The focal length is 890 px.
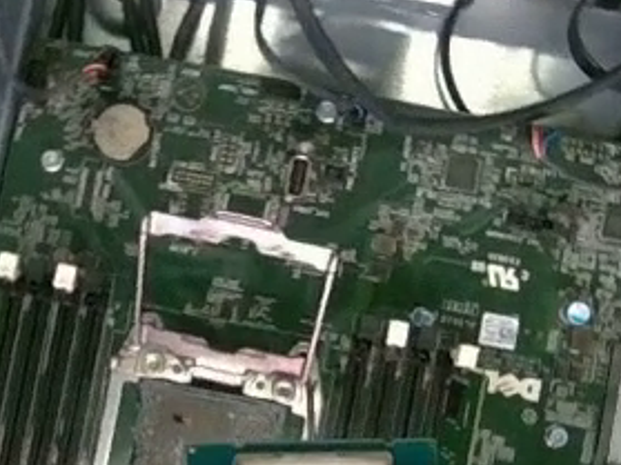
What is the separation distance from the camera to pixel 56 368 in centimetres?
31.0

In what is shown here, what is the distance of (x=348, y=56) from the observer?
0.335m

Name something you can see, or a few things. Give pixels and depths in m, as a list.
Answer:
- motherboard [564, 263]: 0.319 m

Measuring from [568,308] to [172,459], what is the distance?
149 mm

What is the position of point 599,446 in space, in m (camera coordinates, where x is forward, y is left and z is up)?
(0.313, -0.101, -0.074)

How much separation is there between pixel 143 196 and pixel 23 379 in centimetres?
7.7

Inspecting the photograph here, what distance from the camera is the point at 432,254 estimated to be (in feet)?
1.043

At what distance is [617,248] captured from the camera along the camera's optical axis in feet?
1.049

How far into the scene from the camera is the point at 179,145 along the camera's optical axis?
0.317 metres

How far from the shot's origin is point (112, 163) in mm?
316

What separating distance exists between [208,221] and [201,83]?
0.166 feet

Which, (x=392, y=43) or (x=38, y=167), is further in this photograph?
(x=392, y=43)

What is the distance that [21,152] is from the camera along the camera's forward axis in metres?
0.316

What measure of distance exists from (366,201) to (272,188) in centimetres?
3.4

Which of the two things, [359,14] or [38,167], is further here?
[359,14]

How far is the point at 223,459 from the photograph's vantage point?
158mm

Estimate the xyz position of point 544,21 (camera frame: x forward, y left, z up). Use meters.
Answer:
(0.338, -0.088, 0.080)
